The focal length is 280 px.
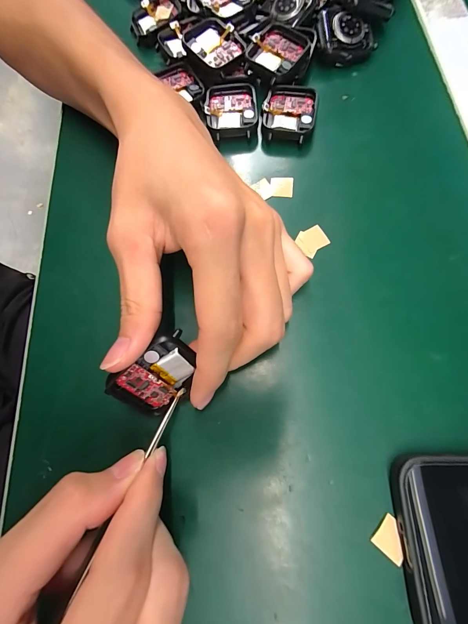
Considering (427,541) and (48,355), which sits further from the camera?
(48,355)

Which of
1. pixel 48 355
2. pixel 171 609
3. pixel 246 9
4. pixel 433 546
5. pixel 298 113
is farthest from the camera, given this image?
pixel 246 9

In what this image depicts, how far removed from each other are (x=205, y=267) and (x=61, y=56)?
0.588 ft

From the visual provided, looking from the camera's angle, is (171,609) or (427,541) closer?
(171,609)

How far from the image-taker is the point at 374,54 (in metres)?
0.22

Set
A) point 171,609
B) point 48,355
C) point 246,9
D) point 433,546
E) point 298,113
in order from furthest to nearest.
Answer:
point 246,9 > point 298,113 > point 48,355 > point 433,546 > point 171,609

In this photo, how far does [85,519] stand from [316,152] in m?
0.25

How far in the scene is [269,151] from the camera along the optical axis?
206mm

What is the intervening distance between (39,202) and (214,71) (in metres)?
1.21

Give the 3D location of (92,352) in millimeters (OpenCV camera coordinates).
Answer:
(-88, 25, 174)

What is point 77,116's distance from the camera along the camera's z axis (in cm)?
22.2

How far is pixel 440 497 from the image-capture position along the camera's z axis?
128mm

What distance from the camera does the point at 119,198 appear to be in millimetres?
134

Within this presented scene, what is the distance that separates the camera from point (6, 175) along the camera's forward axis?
118.2cm

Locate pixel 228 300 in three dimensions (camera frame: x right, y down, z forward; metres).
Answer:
(-0.002, -0.005, 0.117)

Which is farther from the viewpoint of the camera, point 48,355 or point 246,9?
point 246,9

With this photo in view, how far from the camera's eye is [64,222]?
198mm

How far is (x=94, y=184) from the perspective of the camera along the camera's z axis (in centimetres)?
20.5

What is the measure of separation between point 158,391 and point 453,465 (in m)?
0.15

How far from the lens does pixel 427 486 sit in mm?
130

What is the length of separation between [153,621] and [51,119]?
172.5cm

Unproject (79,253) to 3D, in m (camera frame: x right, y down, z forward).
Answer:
(-0.106, -0.040, 0.192)

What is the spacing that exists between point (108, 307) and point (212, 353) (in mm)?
91
